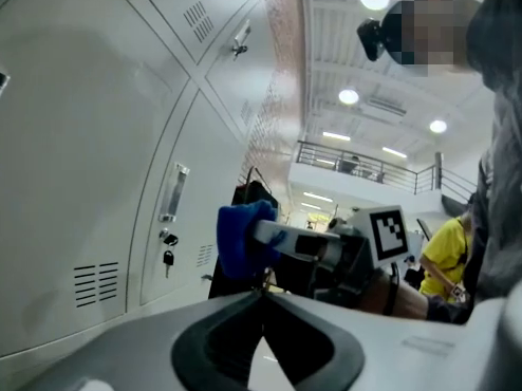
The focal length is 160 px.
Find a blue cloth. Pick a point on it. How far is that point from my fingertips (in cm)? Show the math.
Where the fingertips would meet: at (270, 292), depth ≈ 11.0 cm
Blue cloth: at (244, 257), depth ≈ 16.5 cm
Forward = object depth - fingertip depth = 16.5 - 11.0 = 5.5 cm
Right of the fingertips ≈ -2.4 cm
Down from the fingertips ≈ -1.3 cm
Total distance = sqrt(forward^2 + right^2 + down^2) = sqrt(5.5^2 + (-2.4)^2 + (-1.3)^2) = 6.1 cm
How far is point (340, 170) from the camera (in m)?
4.41
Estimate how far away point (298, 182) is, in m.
4.30
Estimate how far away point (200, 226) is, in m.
0.38
